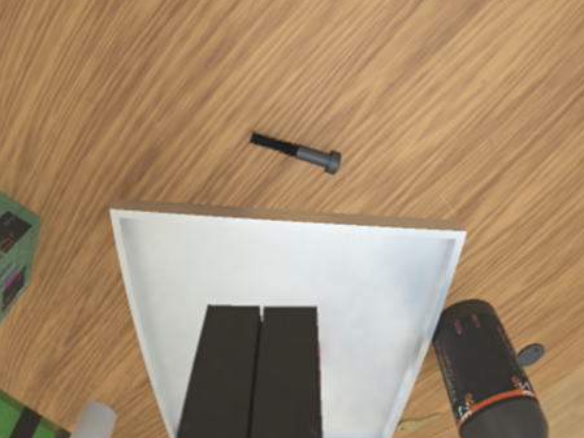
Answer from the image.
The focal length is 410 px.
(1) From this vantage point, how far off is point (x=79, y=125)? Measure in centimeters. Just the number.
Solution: 21.3
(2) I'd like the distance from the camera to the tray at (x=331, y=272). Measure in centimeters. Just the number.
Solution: 25.4
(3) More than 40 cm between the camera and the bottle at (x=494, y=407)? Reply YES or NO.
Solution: NO
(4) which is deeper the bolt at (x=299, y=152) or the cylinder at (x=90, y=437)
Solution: cylinder
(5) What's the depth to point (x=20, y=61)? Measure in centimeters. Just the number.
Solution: 19.4
